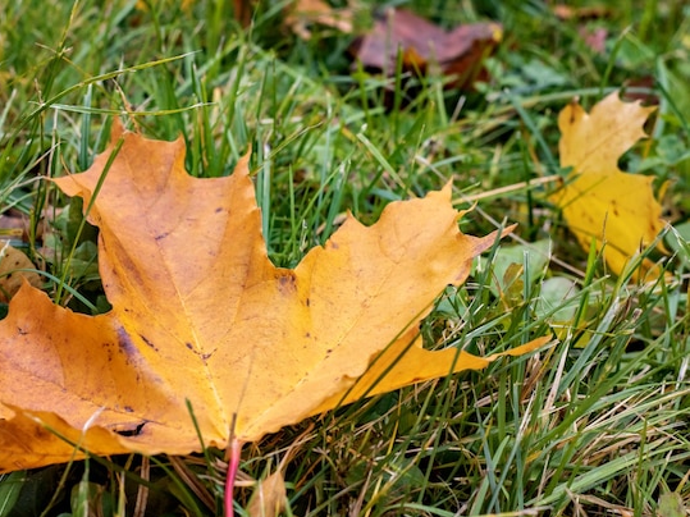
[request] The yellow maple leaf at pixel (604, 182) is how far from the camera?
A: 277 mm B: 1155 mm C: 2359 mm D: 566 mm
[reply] D
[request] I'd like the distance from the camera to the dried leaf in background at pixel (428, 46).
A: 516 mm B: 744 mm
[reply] B
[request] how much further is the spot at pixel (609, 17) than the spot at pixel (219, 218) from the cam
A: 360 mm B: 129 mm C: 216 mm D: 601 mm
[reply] A
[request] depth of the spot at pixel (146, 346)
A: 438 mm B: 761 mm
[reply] A
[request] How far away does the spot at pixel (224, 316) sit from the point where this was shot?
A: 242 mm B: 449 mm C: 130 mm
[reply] B
